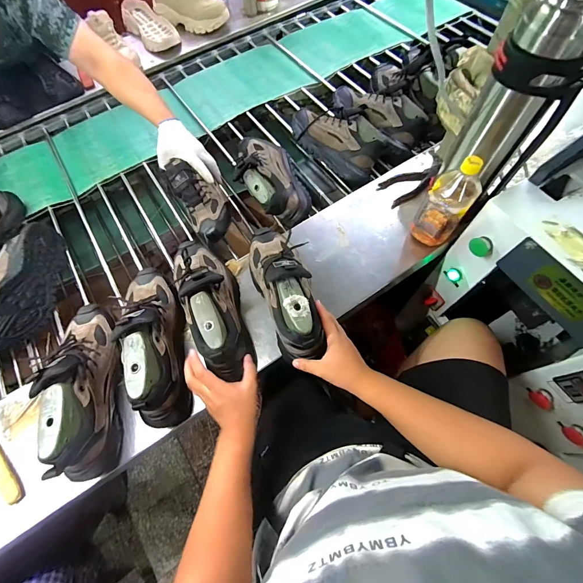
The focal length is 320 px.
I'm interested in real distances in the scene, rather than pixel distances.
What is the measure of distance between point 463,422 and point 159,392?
453 mm

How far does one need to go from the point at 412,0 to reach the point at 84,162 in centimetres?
154.3

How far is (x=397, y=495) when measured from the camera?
13.31 inches

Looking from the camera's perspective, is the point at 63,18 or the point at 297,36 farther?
the point at 297,36

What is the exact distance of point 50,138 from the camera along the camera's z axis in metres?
1.017

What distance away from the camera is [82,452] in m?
0.494

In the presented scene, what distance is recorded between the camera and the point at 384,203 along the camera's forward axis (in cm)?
78.9

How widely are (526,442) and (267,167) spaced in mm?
705

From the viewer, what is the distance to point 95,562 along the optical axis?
2.582ft

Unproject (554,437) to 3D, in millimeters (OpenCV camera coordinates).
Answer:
(612, 339, 789)

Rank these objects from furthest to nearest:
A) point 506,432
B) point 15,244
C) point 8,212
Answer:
point 8,212, point 15,244, point 506,432

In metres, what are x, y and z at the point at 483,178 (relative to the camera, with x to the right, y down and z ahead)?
(0.389, -0.232, 0.661)

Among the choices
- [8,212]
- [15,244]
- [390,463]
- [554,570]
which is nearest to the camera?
[554,570]

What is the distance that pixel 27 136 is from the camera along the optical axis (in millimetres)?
1022

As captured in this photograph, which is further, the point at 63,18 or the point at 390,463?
the point at 63,18

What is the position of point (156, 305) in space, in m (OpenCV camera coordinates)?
(-0.250, 0.024, 0.577)

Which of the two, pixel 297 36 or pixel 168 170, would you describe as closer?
pixel 168 170

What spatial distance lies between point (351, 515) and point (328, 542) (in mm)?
41

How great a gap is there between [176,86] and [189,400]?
3.644 feet

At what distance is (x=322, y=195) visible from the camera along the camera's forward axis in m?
0.846

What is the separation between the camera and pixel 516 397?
2.692ft

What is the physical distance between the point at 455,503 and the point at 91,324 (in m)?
0.615

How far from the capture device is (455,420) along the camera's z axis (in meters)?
0.441
